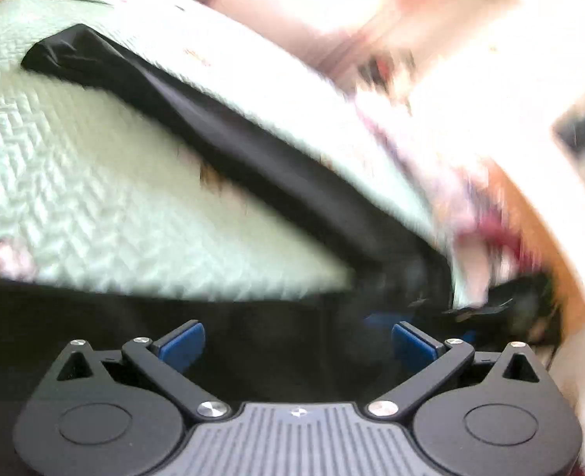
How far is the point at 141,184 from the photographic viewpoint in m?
0.250

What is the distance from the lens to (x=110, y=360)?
0.077m

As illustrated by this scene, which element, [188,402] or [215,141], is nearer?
[188,402]

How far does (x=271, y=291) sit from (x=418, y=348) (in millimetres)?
188

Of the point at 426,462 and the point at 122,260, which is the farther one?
the point at 122,260

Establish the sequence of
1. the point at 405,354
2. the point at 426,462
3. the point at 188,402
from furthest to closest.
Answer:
the point at 405,354
the point at 188,402
the point at 426,462

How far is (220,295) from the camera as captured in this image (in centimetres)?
23.8

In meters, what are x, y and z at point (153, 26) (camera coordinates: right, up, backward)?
(-0.327, 0.498, -0.487)

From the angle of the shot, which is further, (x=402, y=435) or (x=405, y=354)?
(x=405, y=354)

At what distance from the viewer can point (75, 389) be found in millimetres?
53

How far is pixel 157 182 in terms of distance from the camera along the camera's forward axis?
10.39 inches

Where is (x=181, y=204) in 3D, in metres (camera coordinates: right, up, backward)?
(-0.109, 0.034, -0.270)

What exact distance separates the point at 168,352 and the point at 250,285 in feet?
0.560

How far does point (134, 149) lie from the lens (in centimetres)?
26.8

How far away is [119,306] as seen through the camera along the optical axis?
0.577ft

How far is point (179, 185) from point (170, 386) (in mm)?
250

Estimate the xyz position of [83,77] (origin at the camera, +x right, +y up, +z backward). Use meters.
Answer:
(-0.276, 0.215, -0.265)

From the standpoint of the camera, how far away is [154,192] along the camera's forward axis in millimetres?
255

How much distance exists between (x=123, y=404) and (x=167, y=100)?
0.352 metres

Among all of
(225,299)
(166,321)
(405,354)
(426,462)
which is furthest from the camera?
(225,299)

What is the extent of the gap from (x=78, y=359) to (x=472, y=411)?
4.57 inches

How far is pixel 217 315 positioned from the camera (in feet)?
0.722

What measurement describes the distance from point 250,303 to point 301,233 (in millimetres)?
139
